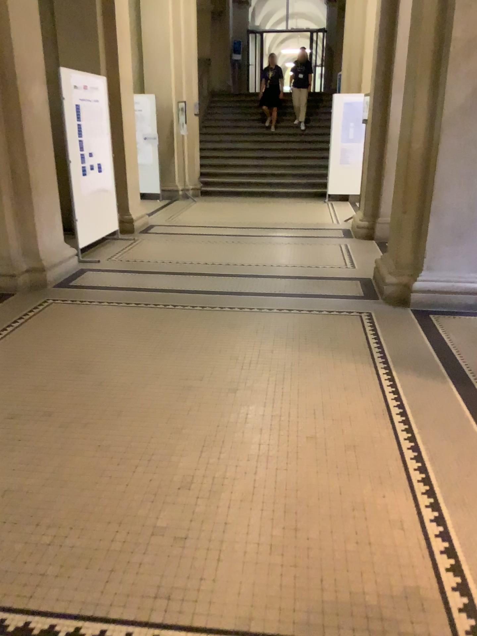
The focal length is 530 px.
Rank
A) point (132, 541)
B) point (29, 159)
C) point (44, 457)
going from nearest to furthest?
point (132, 541) < point (44, 457) < point (29, 159)

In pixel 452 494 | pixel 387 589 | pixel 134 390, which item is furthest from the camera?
pixel 134 390

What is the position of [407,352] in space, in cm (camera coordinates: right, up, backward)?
(111, -27, -344)

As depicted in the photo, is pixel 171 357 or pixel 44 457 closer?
pixel 44 457

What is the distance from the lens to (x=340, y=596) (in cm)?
167

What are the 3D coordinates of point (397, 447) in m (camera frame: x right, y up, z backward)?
(0.75, -0.63, -2.45)

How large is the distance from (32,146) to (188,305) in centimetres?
210

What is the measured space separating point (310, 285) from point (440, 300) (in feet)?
3.70

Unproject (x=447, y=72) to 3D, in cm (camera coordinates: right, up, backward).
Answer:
(152, 174, -383)

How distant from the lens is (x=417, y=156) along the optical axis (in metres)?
4.17

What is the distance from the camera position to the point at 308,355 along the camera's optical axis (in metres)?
3.44

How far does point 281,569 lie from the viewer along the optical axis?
5.83 ft

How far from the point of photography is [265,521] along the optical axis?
199 centimetres

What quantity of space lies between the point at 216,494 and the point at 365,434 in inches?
32.7

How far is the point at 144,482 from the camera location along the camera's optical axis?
2213mm

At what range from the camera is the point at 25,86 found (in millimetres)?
4684

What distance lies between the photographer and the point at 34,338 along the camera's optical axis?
12.3ft

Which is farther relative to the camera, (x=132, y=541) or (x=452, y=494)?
(x=452, y=494)

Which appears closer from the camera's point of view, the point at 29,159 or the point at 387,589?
the point at 387,589

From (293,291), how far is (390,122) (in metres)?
1.71

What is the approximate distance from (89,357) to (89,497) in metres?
1.41

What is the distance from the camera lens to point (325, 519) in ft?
6.56

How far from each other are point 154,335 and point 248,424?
1353 millimetres
